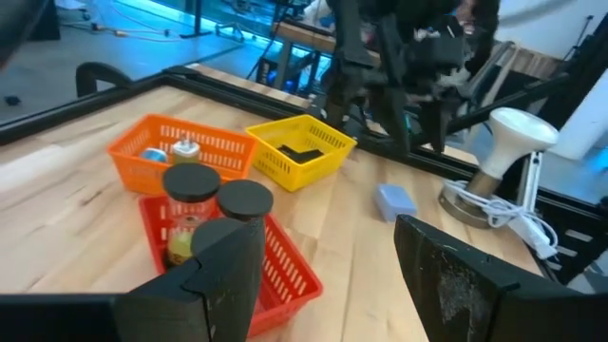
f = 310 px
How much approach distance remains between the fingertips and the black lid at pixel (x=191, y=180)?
0.135 m
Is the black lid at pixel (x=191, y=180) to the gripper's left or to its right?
left
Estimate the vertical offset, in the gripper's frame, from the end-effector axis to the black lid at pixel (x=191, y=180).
0.034 m down
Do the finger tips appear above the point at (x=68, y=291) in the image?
yes
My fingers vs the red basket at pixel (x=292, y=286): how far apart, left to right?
0.023 m left
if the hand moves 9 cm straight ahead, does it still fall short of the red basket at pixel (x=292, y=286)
yes
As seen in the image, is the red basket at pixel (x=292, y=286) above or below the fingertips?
below
